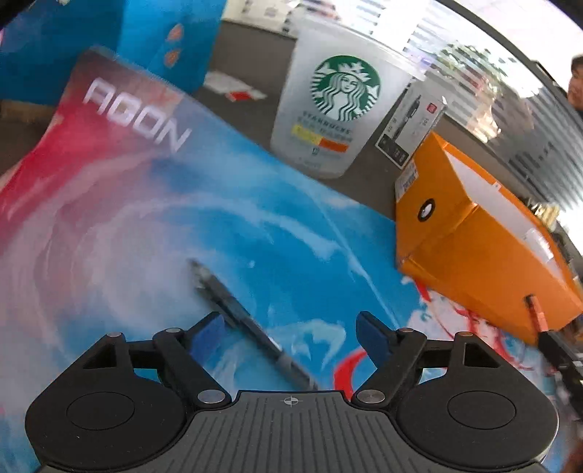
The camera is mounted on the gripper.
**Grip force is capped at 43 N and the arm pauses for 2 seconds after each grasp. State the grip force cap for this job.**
The grip force is capped at 43 N.

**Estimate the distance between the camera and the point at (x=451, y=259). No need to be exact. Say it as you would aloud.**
twenty-two centimetres

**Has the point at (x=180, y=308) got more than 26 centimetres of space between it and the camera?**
no

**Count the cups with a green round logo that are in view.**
There is one cup with a green round logo.

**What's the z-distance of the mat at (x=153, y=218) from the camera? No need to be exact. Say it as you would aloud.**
nineteen centimetres

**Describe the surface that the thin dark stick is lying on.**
A shiny, mostly blue printed surface

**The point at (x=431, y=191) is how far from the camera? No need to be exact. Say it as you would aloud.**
twenty-five centimetres

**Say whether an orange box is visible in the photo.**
Yes, an orange box is visible.

